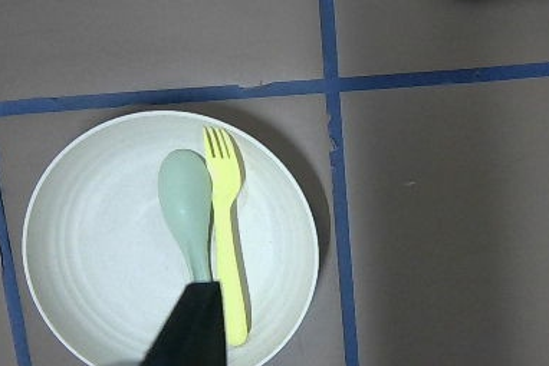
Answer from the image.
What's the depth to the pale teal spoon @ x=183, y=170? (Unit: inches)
18.0 inches.
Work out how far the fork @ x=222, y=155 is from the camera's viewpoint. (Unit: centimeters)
45.5 centimeters.
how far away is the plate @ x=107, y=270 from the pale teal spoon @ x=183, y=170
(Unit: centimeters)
9.6 centimeters.
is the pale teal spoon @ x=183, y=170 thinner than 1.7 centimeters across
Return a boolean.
False
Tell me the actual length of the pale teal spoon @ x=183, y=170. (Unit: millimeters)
72 millimeters.
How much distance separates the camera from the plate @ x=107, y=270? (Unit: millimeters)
478 millimeters.
